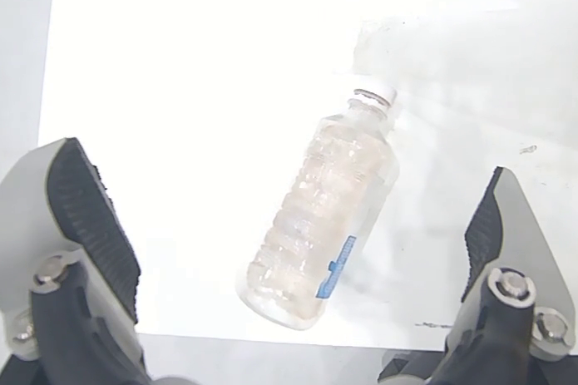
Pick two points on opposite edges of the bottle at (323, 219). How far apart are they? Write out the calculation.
Actual size ≈ 17.7 cm
Edge pixels: (273, 320), (389, 88)
Size in pixels = √((389 - 273)² + (320 - 88)²) = 259 px
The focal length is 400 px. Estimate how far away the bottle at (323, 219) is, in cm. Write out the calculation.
Distance = focal length · actual size / size in pixels = 400 · 17.7 / 259 = 27.3 cm
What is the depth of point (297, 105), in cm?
33.7
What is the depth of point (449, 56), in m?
0.319
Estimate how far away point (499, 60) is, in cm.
31.1
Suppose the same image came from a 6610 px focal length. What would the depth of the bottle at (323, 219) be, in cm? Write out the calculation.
Distance = focal length · actual size / size in pixels = 6610 · 17.7 / 259 = 451.7 cm
